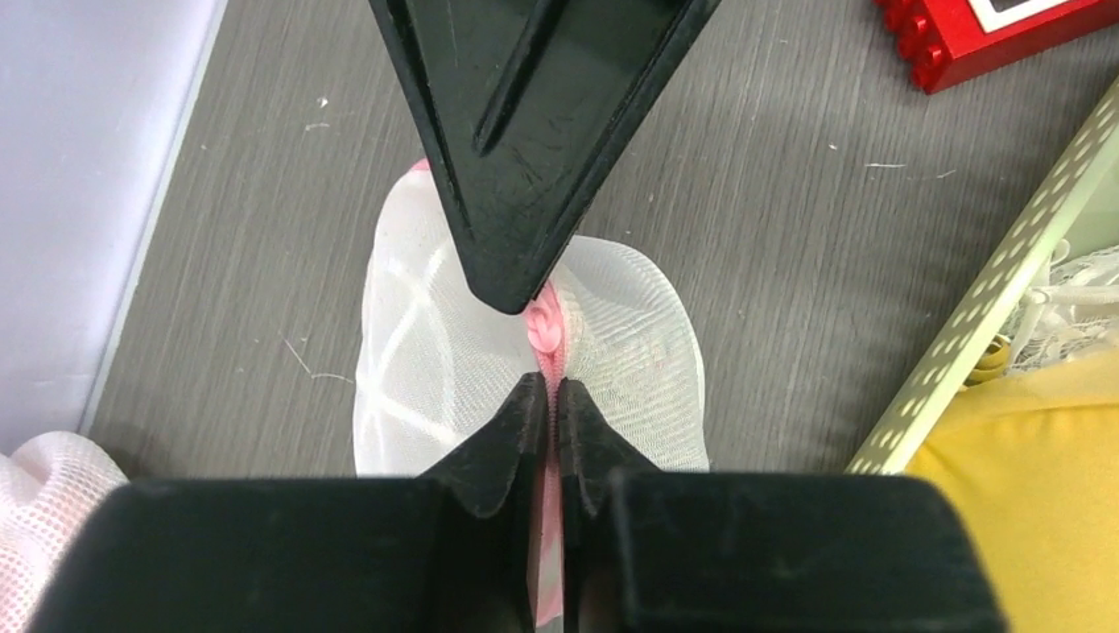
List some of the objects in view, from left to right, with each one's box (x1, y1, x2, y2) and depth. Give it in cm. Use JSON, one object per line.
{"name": "green plastic basket", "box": [847, 80, 1119, 475], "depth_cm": 17.7}
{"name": "yellow cloth", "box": [907, 352, 1119, 633], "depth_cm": 20.6}

